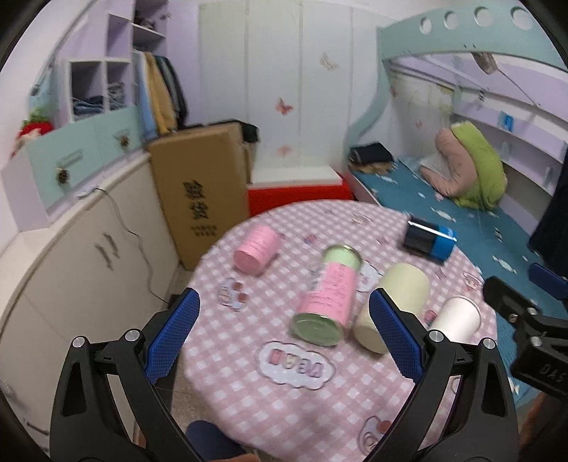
On a slide of this picture viewed from its reverse side, which way from the white paper cup at column 458, row 320 is the small pink cup at column 263, row 241, left or right?

right

An arrow in the image starts at the white paper cup at column 458, row 320 and ends at the small pink cup at column 263, row 241. Ignoring vertical movement, which way does it point, left or right?

left

With a dark bar growing down from the image's top, would the white paper cup at column 458, row 320 stay uncovered longer than the small pink cup at column 263, row 241?

yes

Which of the small pink cup at column 263, row 241 or the white paper cup at column 458, row 320 could a straight wire from the camera reach only using the longer length?

the small pink cup

